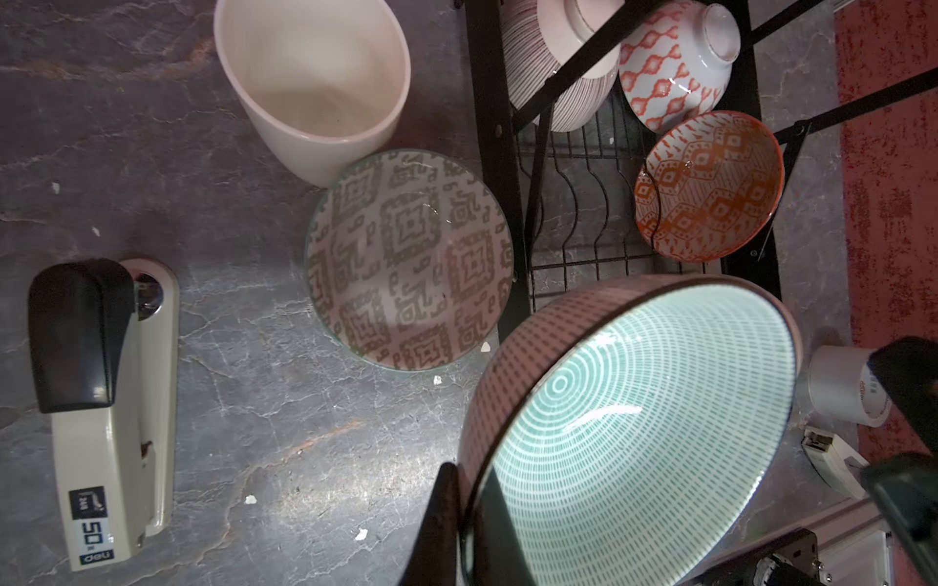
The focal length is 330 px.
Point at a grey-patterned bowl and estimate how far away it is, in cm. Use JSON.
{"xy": [411, 260], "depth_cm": 23.5}
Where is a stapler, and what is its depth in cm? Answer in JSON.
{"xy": [101, 406], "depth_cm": 15.7}
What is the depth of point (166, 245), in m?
0.209
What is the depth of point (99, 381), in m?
0.155
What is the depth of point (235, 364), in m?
0.220
